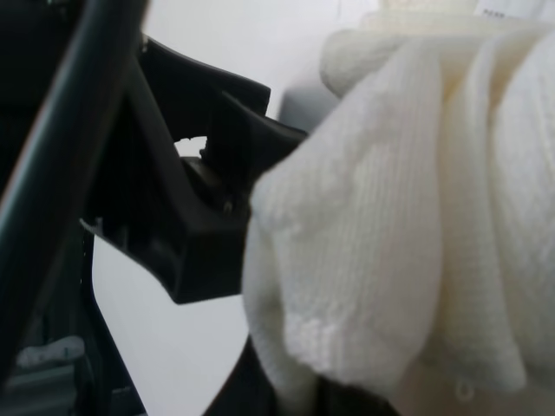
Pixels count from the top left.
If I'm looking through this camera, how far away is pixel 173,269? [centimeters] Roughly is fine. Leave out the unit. 11
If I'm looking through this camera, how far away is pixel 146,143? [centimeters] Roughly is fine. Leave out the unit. 12
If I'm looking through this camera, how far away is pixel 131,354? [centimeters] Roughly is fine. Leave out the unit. 44
